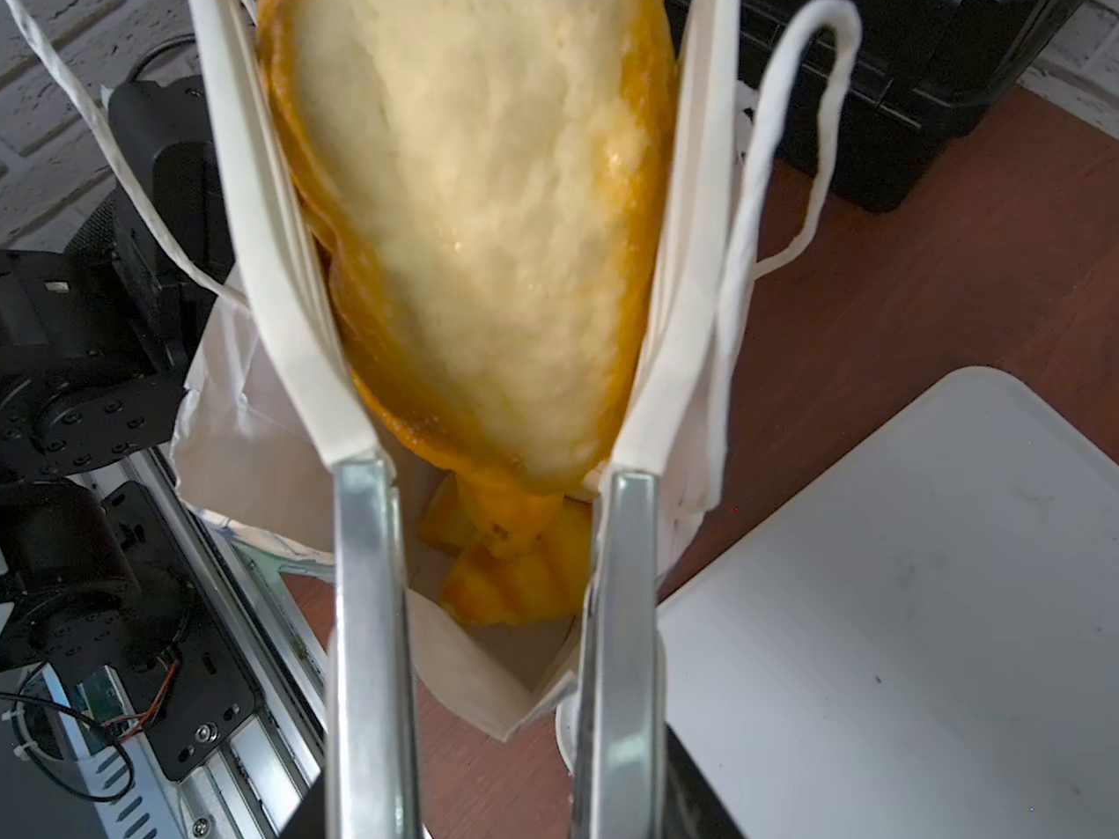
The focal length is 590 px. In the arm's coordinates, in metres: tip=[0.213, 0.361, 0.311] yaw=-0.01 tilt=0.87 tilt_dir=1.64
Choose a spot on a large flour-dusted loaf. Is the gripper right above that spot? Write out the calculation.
Large flour-dusted loaf: at (467, 67)
Spot straight below the gripper: (557, 713)
Offset right in the picture ≈ -0.005 m
Offset up in the picture ≈ 0.096 m
Picture right, in the arm's axes = (cos(yaw), sin(yaw)) = (cos(-0.01), sin(-0.01)) = (1.000, -0.010)
Picture up, in the arm's axes = (-sin(yaw), cos(yaw)) = (0.010, 1.000)
Move = offset right × picture right + offset up × picture up = -0.005 × (1.000, -0.010) + 0.096 × (0.010, 1.000) = (-0.004, 0.096) m
Goal = tip + move = (0.213, 0.361) + (-0.004, 0.096) = (0.209, 0.457) m
Length of the move = √((-0.004)² + 0.096²) = 0.096 m
Lined up (within 0.02 m)? 0.096 ≥ 0.02, so no
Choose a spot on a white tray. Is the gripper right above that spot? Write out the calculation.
White tray: at (1026, 738)
Spot straight below the gripper: (557, 713)
Offset right in the picture ≈ 0.265 m
Offset up in the picture ≈ -0.008 m
Picture right, in the arm's axes = (cos(yaw), sin(yaw)) = (cos(-0.01), sin(-0.01)) = (1.000, -0.010)
Picture up, in the arm's axes = (-sin(yaw), cos(yaw)) = (0.010, 1.000)
Move = offset right × picture right + offset up × picture up = 0.265 × (1.000, -0.010) + (-0.008) × (0.010, 1.000) = (0.265, -0.011) m
Goal = tip + move = (0.213, 0.361) + (0.265, -0.011) = (0.478, 0.350) m
Length of the move = √(0.265² + (-0.011)²) = 0.265 m
Lined up (within 0.02 m)? 0.265 ≥ 0.02, so no
